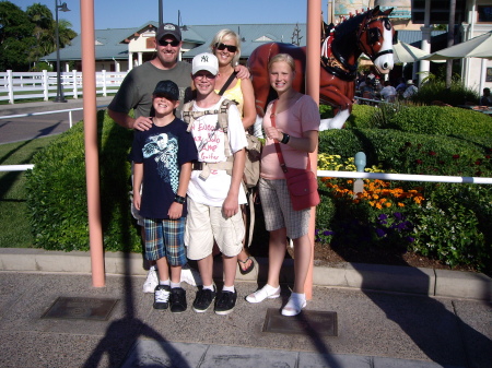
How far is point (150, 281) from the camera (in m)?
3.992
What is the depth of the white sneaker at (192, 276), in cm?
410.9
